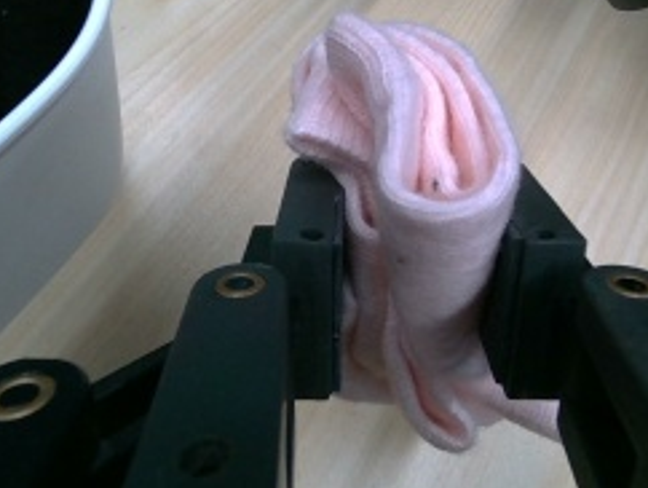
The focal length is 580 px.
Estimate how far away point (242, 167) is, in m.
0.180
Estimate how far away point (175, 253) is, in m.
0.164
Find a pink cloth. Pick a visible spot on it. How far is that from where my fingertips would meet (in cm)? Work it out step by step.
Where the fingertips would meet: at (415, 208), depth ≈ 11.2 cm
Pink cloth: at (397, 122), depth ≈ 8.3 cm
Forward = object depth - fingertip depth = 8.3 - 11.2 = -2.9 cm
Right of the fingertips ≈ -0.5 cm
Down from the fingertips ≈ -1.3 cm
Straight-line distance = √(forward² + right² + down²) = √((-2.9)² + (-0.5)² + (-1.3)²) = 3.2 cm
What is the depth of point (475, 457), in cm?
16.2
